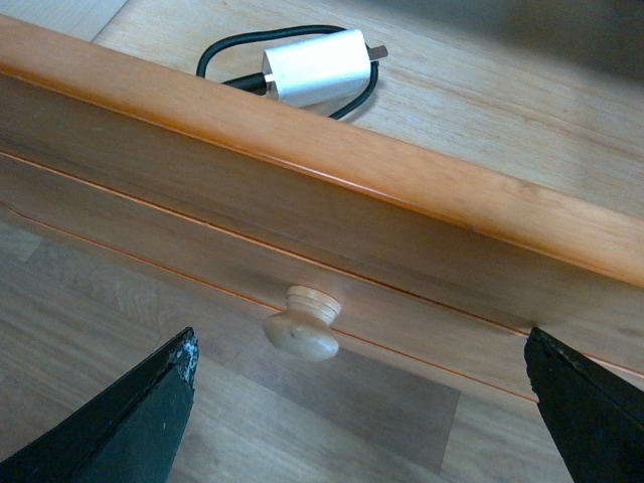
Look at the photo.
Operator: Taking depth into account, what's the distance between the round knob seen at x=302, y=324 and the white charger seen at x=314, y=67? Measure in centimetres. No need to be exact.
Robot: 12
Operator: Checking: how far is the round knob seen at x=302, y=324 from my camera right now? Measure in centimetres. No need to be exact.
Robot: 10
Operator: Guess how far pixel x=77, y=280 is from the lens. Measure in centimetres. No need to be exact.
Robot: 47
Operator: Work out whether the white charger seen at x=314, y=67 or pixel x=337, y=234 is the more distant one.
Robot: white charger seen at x=314, y=67
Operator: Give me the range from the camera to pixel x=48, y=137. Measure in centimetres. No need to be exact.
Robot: 9
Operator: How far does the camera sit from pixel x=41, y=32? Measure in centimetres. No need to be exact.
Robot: 8
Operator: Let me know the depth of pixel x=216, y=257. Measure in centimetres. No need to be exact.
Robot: 13
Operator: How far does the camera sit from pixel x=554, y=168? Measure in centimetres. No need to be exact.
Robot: 19
